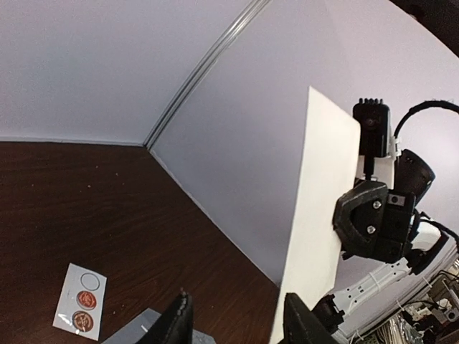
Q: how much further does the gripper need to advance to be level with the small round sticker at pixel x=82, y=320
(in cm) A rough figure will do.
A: ~8 centimetres.
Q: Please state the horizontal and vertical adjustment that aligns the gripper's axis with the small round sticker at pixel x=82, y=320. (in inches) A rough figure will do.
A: Left by 9 inches, then down by 8 inches.
